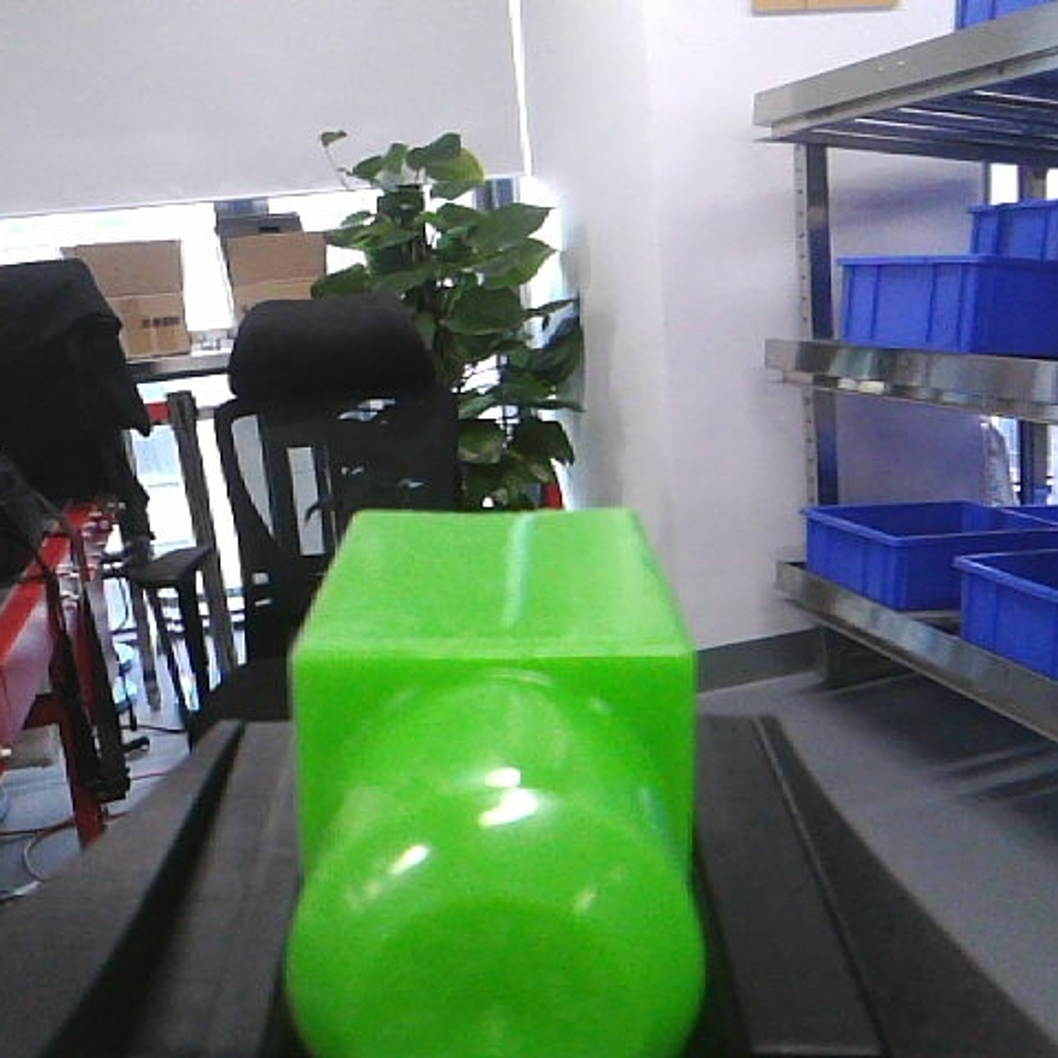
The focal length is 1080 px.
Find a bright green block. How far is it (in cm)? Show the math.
Location: (494, 662)
Endpoints: (300, 784), (691, 784)
Apparent size = 691 - 300 = 391 px
Physical size ≈ 3.0 cm
Depth = focal length * physical size / apparent size = 1080 * 3.0 / 391 = 8.3 cm
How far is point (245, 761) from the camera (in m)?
0.11
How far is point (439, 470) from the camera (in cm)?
211.8
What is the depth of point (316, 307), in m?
2.11
